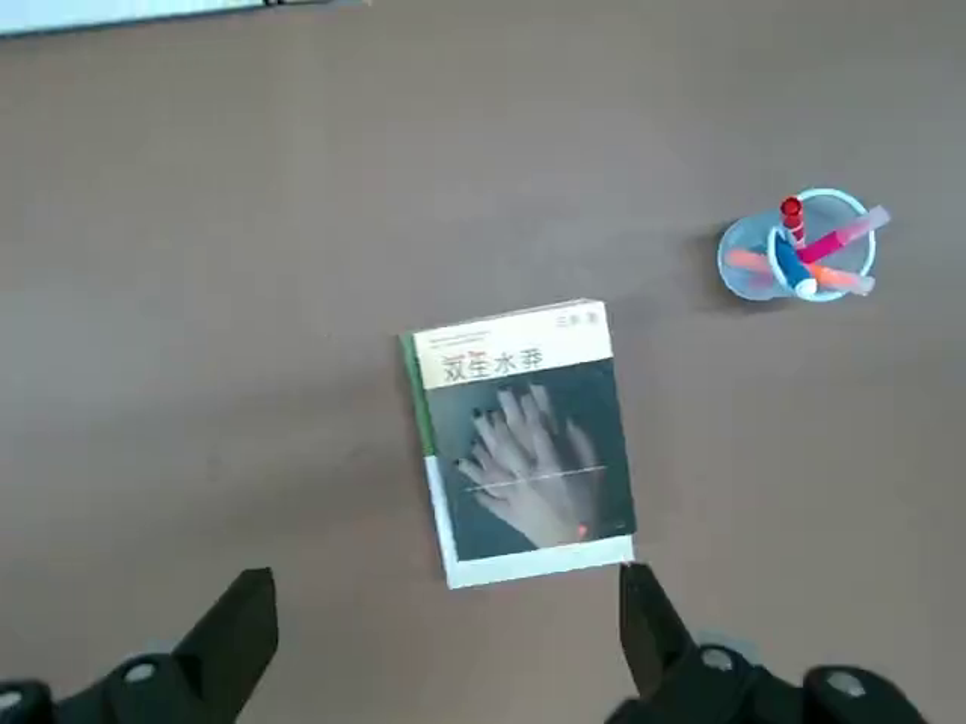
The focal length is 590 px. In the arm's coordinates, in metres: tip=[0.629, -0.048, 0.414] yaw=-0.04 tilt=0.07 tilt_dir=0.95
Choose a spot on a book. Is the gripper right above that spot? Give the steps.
Book: pixel (515, 391)
Going straight down, the gripper lands at: (461, 403)
Gap right in the picture ≈ 0.047 m
Gap up in the picture ≈ 0.010 m
Picture right, in the arm's axes = (cos(yaw), sin(yaw)) = (cos(-0.04), sin(-0.04)) = (0.999, -0.040)
Picture up, in the arm's axes = (-sin(yaw), cos(yaw)) = (0.040, 0.999)
Move = gap right × picture right + gap up × picture up = 0.047 × (0.999, -0.040) + 0.010 × (0.040, 0.999) = (0.047, 0.008) m
Goal = tip + move = (0.629, -0.048) + (0.047, 0.008) = (0.676, -0.040) m
Distance to move = √(0.047² + 0.008²) = 0.048 m
Lined up (within 0.02 m)? 0.048 ≥ 0.02, so no
